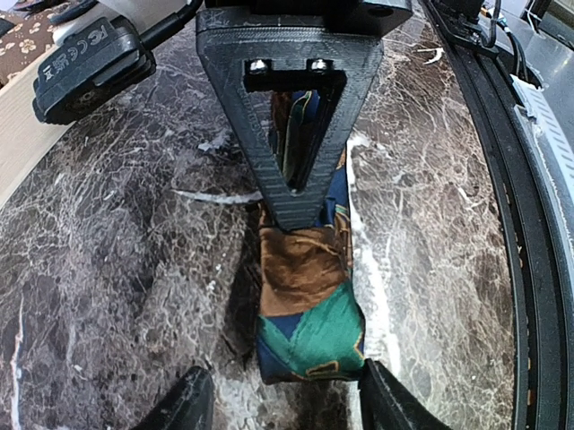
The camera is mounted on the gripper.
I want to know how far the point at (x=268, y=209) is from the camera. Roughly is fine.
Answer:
123 mm
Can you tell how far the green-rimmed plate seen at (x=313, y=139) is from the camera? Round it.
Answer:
not in view
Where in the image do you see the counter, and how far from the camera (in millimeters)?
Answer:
(x=117, y=270), 122 mm
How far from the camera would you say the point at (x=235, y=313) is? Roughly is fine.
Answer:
118 mm
